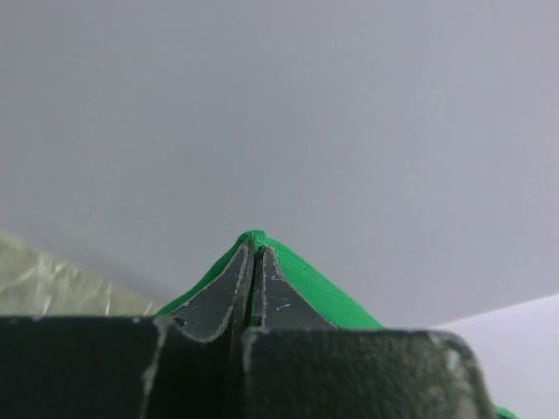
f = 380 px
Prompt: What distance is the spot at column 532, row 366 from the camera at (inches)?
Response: 29.1 inches

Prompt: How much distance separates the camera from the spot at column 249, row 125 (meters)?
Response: 0.402 meters

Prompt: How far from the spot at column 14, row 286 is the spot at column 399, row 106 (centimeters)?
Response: 54.8 centimeters

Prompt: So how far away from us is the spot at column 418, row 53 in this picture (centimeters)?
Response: 35.5 centimeters

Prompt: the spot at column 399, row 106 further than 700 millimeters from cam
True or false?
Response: false

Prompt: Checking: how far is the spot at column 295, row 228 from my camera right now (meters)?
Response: 0.547 meters

